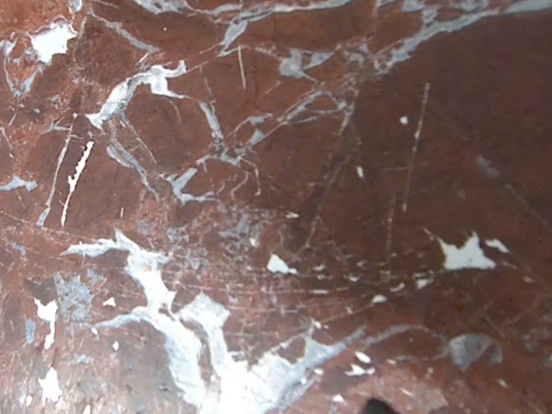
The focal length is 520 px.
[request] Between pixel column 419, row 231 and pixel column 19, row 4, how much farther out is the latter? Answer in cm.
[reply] Approximately 2.7 centimetres.
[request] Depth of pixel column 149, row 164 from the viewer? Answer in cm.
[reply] About 18.5 centimetres from the camera.
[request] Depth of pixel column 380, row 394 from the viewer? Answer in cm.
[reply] I'd say 17.1 centimetres.
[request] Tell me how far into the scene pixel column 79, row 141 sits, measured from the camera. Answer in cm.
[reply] It's roughly 19.0 centimetres from the lens.
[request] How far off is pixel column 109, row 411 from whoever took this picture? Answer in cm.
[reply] I'd estimate 18.6 centimetres.
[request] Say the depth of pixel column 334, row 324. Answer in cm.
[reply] Estimated at 17.3 centimetres.
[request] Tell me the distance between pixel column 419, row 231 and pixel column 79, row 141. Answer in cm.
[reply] Just about 11.7 centimetres.
